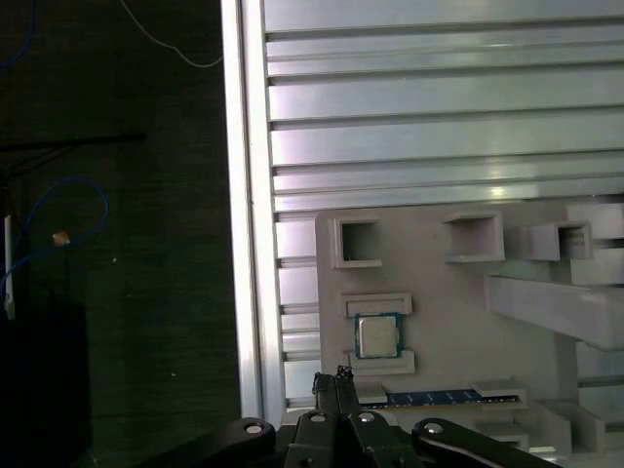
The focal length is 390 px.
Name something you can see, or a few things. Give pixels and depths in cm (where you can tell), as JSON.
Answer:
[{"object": "blue cable", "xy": [58, 219]}, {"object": "cpu", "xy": [377, 336], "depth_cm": 31.1}]

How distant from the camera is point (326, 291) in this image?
0.33 meters

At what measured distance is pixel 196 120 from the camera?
46.91 inches

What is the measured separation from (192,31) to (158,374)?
106.9 centimetres

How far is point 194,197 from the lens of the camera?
46.54 inches

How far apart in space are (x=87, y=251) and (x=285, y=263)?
1.07m

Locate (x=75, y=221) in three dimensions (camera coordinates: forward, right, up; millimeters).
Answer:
(1175, -728, 52)

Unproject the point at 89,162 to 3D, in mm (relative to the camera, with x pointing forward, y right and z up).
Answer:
(1184, -691, 237)

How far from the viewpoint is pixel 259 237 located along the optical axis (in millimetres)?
334

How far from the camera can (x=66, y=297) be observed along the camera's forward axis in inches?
45.75

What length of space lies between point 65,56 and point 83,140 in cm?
35.2

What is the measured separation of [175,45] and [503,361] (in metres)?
1.28

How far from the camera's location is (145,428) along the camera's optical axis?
114.9 centimetres

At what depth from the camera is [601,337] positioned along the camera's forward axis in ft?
0.62

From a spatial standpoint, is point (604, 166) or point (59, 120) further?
point (59, 120)

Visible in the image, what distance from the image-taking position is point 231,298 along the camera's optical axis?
116.8cm
